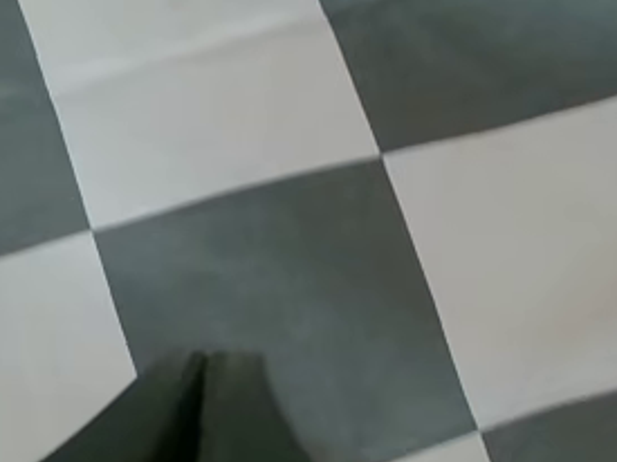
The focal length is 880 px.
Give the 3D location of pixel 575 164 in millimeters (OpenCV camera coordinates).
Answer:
(123, -31, 401)

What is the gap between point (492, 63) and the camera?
1.273ft

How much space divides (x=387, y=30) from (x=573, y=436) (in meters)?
0.22

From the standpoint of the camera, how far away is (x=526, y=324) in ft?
1.41

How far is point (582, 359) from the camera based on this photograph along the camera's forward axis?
0.43m

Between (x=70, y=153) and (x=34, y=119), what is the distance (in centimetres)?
2.4

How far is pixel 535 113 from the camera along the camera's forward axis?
0.39 meters

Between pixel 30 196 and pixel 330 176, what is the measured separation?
14.9cm

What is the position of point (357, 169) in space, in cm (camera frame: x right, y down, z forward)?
(2.3, -3.0, 41.3)

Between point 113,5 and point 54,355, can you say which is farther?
point 54,355

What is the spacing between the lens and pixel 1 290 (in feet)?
1.44

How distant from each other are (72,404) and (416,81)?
0.23m

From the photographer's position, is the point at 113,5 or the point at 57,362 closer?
the point at 113,5

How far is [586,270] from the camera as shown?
16.53 inches

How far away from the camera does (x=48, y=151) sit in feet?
1.39

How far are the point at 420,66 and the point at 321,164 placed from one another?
6.6cm

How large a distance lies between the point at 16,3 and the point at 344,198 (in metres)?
0.18

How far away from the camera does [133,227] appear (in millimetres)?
427

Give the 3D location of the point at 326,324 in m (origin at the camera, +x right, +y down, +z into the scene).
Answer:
(0.009, 0.045, 0.430)

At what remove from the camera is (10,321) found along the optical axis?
442 mm

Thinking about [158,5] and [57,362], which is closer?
[158,5]
